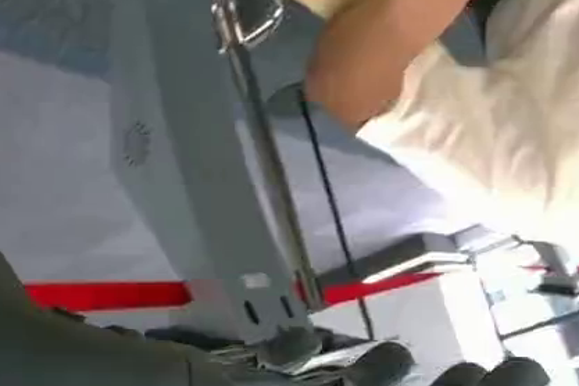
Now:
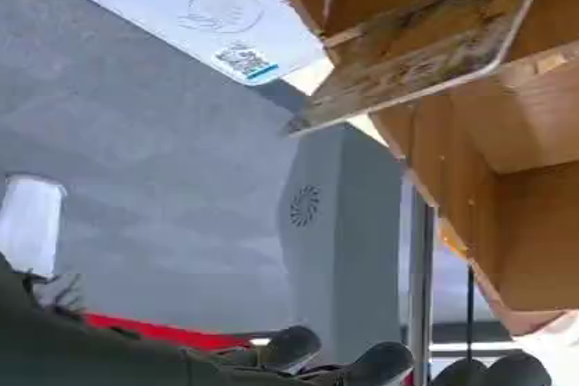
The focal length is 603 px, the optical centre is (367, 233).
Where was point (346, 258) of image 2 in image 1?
[195, 178]
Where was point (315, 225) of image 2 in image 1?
[153, 164]
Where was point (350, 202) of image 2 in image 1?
[181, 123]
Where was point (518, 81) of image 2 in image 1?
out of view
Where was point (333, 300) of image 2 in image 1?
[196, 219]
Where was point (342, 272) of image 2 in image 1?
[196, 192]
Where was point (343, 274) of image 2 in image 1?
[197, 193]
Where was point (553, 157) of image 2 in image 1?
out of view
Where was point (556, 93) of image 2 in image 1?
out of view
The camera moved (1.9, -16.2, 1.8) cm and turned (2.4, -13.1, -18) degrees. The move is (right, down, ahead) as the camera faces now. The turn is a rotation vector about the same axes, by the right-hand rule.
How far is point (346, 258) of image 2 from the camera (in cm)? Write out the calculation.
In image 1: (195, 178)
Lens distortion: small
Without the rotation = (195, 178) rotated by (-2.4, 13.1, 18) degrees = (356, 177)
Parallax in y = 177 - 258 = -81 px
Pixels from centre = 177 - 233 = -56 px
Depth = (focal length * move down - pixels from centre * move ahead) / parallax = (603 * (-16.2) - (-56) * 1.8) / (-81) = (-9768.6 - (-100.8)) / (-81) = -9667.8 / (-81) = 119.4 cm
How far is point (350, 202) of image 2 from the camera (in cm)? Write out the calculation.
In image 1: (181, 123)
Lens distortion: small
Without the rotation = (181, 123) rotated by (-2.4, 13.1, 18) degrees = (360, 123)
Parallax in y = 123 - 202 = -79 px
Pixels from centre = 123 - 233 = -110 px
Depth = (focal length * move down - pixels from centre * move ahead) / parallax = (603 * (-16.2) - (-110) * 1.8) / (-79) = (-9768.6 - (-198)) / (-79) = -9570.6 / (-79) = 121.1 cm
